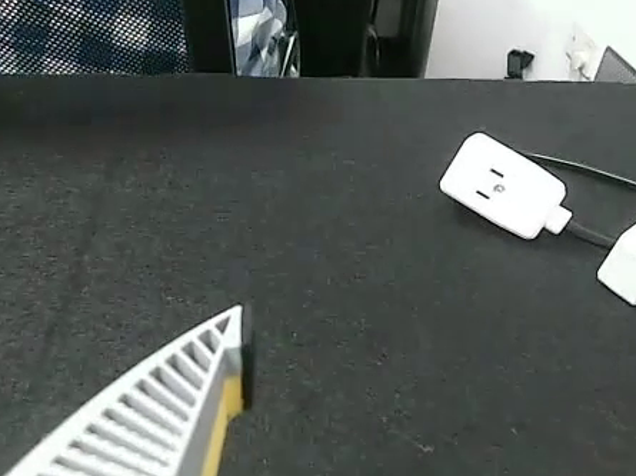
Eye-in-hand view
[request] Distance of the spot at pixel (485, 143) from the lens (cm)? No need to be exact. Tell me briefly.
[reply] The estimated depth of the spot at pixel (485, 143) from the camera is 29 centimeters.
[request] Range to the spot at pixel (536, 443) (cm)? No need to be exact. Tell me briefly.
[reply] The depth of the spot at pixel (536, 443) is 22 centimeters.
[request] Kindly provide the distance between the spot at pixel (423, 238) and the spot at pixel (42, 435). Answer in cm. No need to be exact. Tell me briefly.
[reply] Between the spot at pixel (423, 238) and the spot at pixel (42, 435), the distance is 17 centimeters.
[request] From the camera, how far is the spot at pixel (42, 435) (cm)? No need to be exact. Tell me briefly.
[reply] The range from the camera to the spot at pixel (42, 435) is 21 centimeters.
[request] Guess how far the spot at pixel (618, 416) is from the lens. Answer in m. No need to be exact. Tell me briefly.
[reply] In camera coordinates, the spot at pixel (618, 416) has a depth of 0.23 meters.
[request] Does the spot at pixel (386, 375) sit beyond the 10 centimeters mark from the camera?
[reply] Yes.
